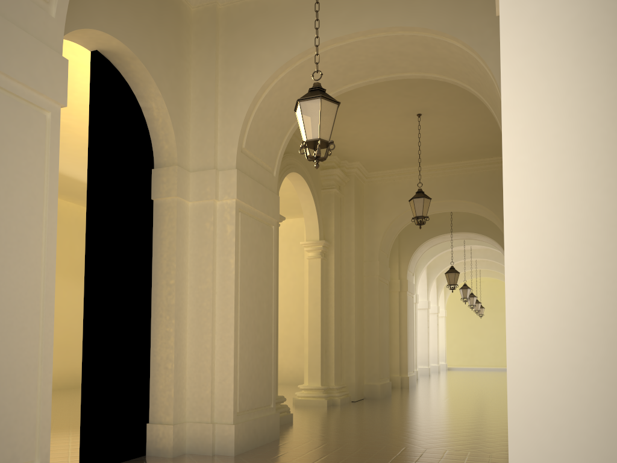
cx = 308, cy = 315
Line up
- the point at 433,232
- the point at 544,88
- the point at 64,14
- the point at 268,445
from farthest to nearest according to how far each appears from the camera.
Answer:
the point at 433,232 > the point at 268,445 > the point at 64,14 > the point at 544,88

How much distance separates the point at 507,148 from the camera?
6.22ft

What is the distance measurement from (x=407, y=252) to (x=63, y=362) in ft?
42.6

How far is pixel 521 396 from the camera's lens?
183cm

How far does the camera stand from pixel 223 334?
741cm

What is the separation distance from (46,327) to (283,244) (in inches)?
685

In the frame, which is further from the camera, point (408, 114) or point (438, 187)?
point (438, 187)

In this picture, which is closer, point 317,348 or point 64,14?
point 64,14

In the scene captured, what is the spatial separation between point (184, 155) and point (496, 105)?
4.33m

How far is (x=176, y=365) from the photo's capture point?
23.8 feet

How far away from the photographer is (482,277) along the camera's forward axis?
115ft

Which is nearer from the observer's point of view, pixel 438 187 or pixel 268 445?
pixel 268 445

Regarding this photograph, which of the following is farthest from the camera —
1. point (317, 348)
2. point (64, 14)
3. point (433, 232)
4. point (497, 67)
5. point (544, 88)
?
point (433, 232)

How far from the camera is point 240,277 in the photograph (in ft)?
24.8

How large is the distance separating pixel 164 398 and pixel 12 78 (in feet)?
14.2

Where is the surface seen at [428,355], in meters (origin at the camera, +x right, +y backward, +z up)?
(6.37, -28.09, -2.11)

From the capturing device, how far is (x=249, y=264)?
784 centimetres

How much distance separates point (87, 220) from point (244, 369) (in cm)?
289

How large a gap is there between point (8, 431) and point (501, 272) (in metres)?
30.0

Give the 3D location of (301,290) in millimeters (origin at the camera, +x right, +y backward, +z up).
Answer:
(-277, -21099, 1017)

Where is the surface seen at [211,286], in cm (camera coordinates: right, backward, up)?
(-137, -742, 41)

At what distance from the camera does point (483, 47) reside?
20.8 ft

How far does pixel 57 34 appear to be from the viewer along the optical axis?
4.56m
